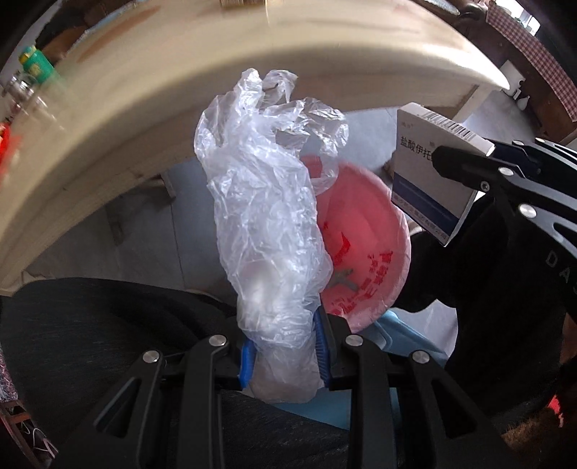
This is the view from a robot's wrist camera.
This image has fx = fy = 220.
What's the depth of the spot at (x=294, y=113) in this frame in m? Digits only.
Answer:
0.102
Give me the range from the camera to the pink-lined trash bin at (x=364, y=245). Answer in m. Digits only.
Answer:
0.355
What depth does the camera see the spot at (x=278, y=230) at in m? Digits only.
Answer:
0.081
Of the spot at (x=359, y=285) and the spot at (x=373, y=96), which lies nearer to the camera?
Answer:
spot at (x=373, y=96)
